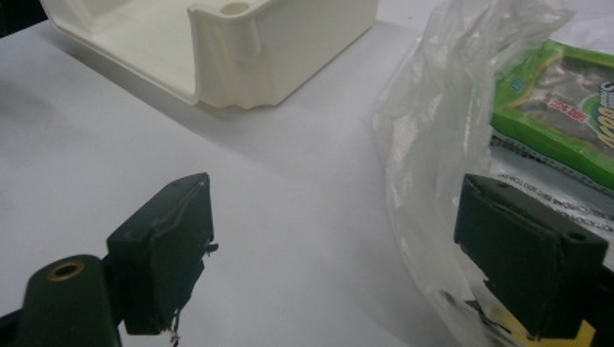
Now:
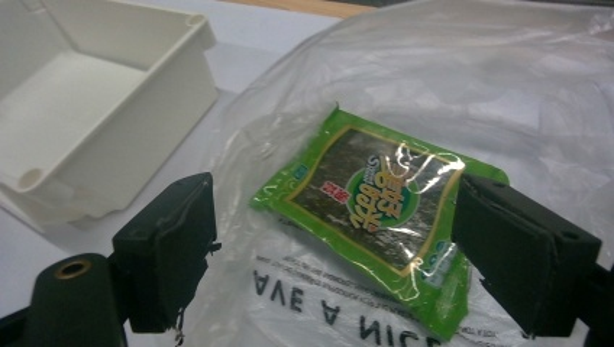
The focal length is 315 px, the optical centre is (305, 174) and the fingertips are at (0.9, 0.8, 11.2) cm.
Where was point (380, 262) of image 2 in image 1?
out of view
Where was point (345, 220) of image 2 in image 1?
[593, 138]
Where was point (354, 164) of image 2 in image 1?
[583, 87]
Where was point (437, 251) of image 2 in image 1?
out of view
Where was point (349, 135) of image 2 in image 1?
[568, 61]
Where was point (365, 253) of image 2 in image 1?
out of view
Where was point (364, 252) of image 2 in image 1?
out of view
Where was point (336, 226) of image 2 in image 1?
[586, 141]
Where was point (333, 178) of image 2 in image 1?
[561, 97]
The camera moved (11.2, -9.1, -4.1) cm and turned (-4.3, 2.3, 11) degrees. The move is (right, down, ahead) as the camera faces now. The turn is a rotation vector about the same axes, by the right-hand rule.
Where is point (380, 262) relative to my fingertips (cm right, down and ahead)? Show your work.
In image 1: out of view, so can't triangulate
Depth by eye ≈ 19.1 cm
Right of the camera = (x − centre x) × depth / focal length = (380 − 305) × 19.1 / 315 = 4.5 cm
Down from the camera = (y − centre y) × depth / focal length = (262 − 174) × 19.1 / 315 = 5.3 cm
From the fingertips = (right, down, depth) − fingertips = (4.5, 5.3, 19.1) − (0.9, 0.8, 11.2) = (3.6, 4.5, 7.9) cm
Between the fingers? no
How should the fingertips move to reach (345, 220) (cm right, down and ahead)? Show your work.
In image 1: (593, 138)
Lens distortion: small
Without the rotation = (593, 138) rotated by (4.3, -2.3, -11) degrees = (561, 63)
Shift in x = 561 − 345 = 216 px
Pixels from centre = 561 − 305 = 256 px
Depth = (focal length × move right − pixels from centre × move ahead) / shift = (315 × 11.2 − 256 × (-4.1)) / 216 = (3528 − (-1049.6)) / 216 = 4577.6 / 216 = 21.2 cm
Right of the camera = (x − centre x) × depth / focal length = (345 − 305) × 21.2 / 315 = 2.7 cm
Down from the camera = (y − centre y) × depth / focal length = (220 − 174) × 21.2 / 315 = 3.1 cm
From the fingertips = (right, down, depth) − fingertips = (2.7, 3.1, 21.2) − (0.9, 0.8, 11.2) = (1.8, 2.3, 10.0) cm
Between the fingers? no
